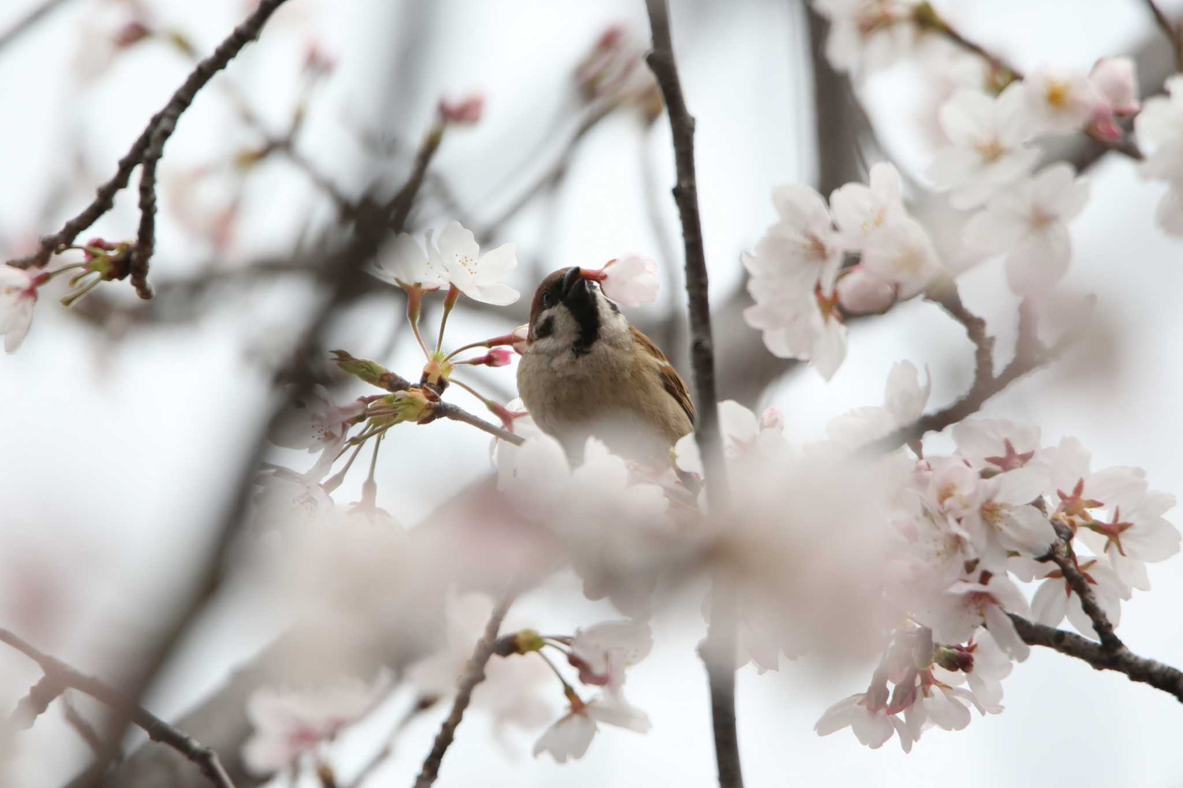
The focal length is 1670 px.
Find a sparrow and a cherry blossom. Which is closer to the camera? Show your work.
Sparrow: at (598, 376), depth ~ 69.2 cm
Cherry blossom: at (304, 719), depth ~ 52.3 cm
Compare the depths: 52.3 < 69.2
Closer to the camera: cherry blossom
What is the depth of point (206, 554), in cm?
45.7
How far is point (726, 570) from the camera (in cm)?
37.0
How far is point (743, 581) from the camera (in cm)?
36.9
